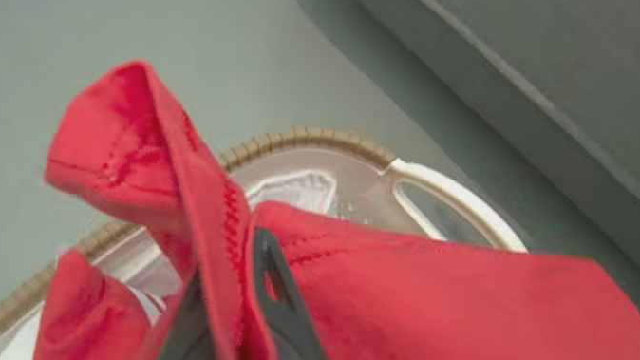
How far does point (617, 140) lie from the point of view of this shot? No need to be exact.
Approximately 34 centimetres
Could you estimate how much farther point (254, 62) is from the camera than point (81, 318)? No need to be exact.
Approximately 29 centimetres
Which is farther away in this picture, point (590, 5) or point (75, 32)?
Point (75, 32)
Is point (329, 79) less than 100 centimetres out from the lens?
Yes
